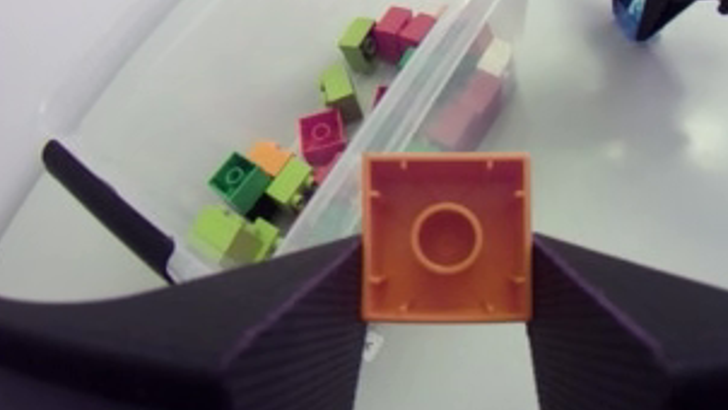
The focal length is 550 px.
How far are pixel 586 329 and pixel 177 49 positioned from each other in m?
0.302

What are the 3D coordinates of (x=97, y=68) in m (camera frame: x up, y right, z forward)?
(0.068, -0.151, 0.273)

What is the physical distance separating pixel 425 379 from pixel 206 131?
0.210 meters

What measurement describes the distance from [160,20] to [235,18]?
0.187 feet

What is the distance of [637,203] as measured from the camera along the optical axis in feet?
1.094

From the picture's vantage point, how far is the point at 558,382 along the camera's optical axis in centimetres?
8.1

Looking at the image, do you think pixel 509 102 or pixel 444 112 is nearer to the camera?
pixel 444 112

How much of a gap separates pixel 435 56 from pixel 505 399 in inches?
8.24

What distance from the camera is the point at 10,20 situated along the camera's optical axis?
40.9cm

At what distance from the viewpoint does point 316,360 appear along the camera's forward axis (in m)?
0.076

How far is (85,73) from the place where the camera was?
26.8 centimetres

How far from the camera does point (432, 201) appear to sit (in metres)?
0.108

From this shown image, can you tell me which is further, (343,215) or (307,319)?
(343,215)

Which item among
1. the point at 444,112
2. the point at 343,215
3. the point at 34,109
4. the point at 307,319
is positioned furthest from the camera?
the point at 34,109

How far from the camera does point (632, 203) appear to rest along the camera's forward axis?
334 mm

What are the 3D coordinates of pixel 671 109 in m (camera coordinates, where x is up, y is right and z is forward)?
(0.064, 0.226, 0.354)

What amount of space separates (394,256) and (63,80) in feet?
0.784

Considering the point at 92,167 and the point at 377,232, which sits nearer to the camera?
the point at 377,232

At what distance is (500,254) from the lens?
105 millimetres

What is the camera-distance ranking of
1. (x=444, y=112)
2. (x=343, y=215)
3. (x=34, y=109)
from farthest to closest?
(x=34, y=109), (x=444, y=112), (x=343, y=215)

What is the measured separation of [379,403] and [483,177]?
0.835 feet

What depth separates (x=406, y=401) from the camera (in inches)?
12.66

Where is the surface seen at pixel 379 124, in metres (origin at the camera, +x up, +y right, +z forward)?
(0.029, 0.006, 0.198)
